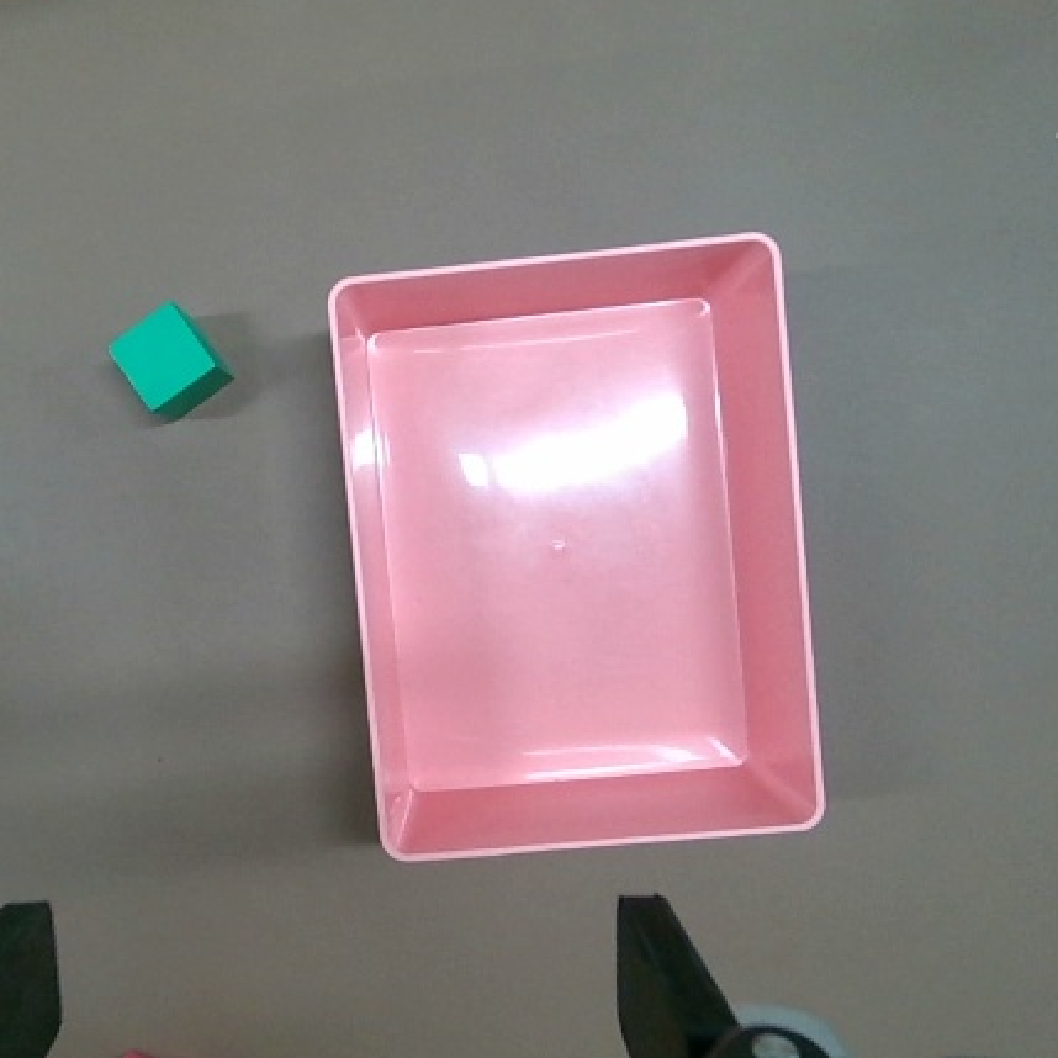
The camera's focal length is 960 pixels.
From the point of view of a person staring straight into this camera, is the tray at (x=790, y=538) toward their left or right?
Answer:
left
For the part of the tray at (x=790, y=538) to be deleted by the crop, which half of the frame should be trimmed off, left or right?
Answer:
right
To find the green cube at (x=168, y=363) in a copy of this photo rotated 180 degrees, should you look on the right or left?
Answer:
right
